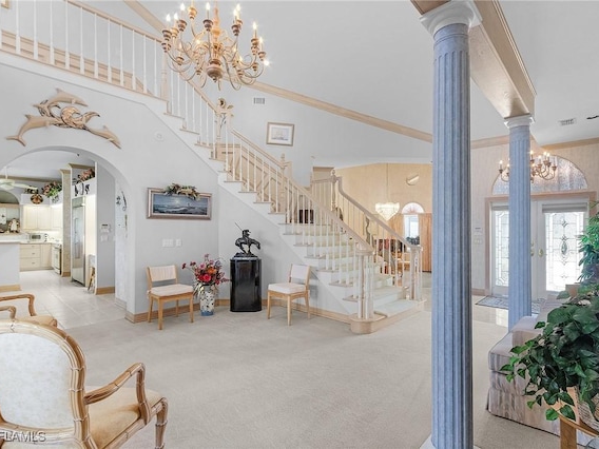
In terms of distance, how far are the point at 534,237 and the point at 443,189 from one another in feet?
20.4

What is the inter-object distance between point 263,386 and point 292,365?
0.51m

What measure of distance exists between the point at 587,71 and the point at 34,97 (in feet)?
21.1

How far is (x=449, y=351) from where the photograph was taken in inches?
70.3

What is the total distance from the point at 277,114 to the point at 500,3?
517 centimetres

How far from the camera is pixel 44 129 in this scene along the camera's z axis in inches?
160

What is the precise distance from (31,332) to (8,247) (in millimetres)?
6962

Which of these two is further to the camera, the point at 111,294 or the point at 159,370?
the point at 111,294

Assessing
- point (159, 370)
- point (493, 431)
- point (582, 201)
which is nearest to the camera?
point (493, 431)

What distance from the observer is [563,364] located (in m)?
1.12

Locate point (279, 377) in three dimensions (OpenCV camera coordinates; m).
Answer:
(-0.18, 1.47, 3.05)

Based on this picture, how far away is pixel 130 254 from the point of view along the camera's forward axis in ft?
16.2

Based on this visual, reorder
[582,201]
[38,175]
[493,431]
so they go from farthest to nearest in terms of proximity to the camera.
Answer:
[38,175] > [582,201] > [493,431]

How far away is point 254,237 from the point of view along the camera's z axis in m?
5.91

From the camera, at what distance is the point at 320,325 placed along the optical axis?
4.71 meters

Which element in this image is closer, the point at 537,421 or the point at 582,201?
the point at 537,421

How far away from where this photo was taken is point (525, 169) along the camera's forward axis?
3.86 m

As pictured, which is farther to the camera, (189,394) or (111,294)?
(111,294)

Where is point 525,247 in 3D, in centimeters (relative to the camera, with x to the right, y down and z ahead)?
(279, 28, 381)

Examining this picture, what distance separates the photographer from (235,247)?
19.4 feet

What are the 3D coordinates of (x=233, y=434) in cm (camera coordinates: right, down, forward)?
(-46, 147, 223)

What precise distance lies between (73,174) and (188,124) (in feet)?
14.8

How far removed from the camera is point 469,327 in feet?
5.98
